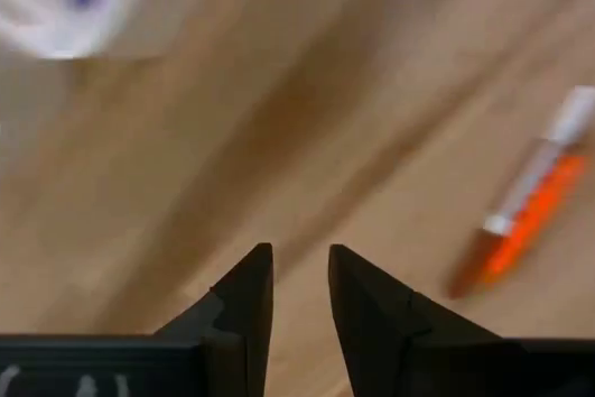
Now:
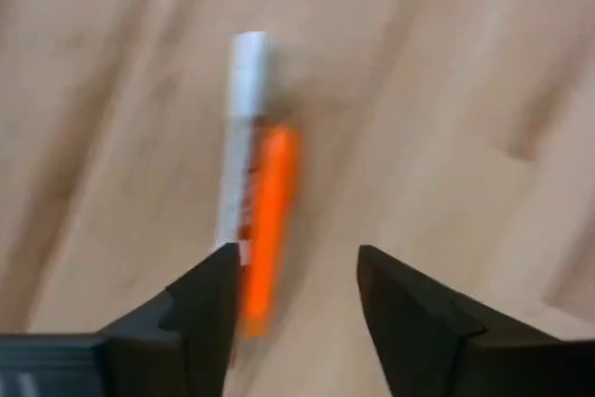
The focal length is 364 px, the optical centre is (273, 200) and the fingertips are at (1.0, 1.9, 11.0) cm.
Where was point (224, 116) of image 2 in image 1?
[541, 137]
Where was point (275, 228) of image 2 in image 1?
[542, 216]
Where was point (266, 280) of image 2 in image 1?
[516, 248]
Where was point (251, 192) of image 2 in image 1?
[538, 192]
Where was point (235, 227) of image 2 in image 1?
[516, 211]
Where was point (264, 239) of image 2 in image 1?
[531, 222]
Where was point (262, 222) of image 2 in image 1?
[535, 212]
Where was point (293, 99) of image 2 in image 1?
[590, 138]
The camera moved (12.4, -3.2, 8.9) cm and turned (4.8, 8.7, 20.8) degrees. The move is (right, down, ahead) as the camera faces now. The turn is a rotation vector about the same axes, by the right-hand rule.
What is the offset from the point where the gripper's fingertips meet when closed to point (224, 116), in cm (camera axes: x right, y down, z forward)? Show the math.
Match in image 1: (541, 137)
Lens distortion: small
Without the rotation = (541, 137) rotated by (-4.8, -8.7, -20.8) degrees = (431, 99)
Shift in x = 431 - 224 = 207 px
Pixels from centre = 431 - 273 = 158 px
Depth = (focal length * move right - pixels from centre * move ahead) / shift = (364 * 12.4 - 158 * 8.9) / 207 = (4513.6 - 1406.2) / 207 = 3107.4 / 207 = 15.0 cm
Right of the camera = (x - centre x) * depth / focal length = (224 - 273) * 15.0 / 364 = -2.0 cm
Down from the camera = (y - centre y) * depth / focal length = (116 - 200) * 15.0 / 364 = -3.5 cm
From the fingertips = (right, down, depth) - fingertips = (-2.0, -3.5, 15.0) - (1.0, 1.9, 11.0) = (-3.0, -5.4, 4.0) cm
Between the fingers? no
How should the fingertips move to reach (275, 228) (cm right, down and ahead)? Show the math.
Match in image 1: (542, 216)
Lens distortion: small
Without the rotation = (542, 216) rotated by (-4.8, -8.7, -20.8) degrees = (460, 165)
Shift in x = 460 - 275 = 185 px
Pixels from centre = 460 - 273 = 187 px
Depth = (focal length * move right - pixels from centre * move ahead) / shift = (364 * 12.4 - 187 * 8.9) / 185 = (4513.6 - 1664.3) / 185 = 2849.3 / 185 = 15.4 cm
Right of the camera = (x - centre x) * depth / focal length = (275 - 273) * 15.4 / 364 = 0.1 cm
Down from the camera = (y - centre y) * depth / focal length = (228 - 200) * 15.4 / 364 = 1.2 cm
From the fingertips = (right, down, depth) - fingertips = (0.1, 1.2, 15.4) - (1.0, 1.9, 11.0) = (-0.9, -0.7, 4.4) cm
Between the fingers? no
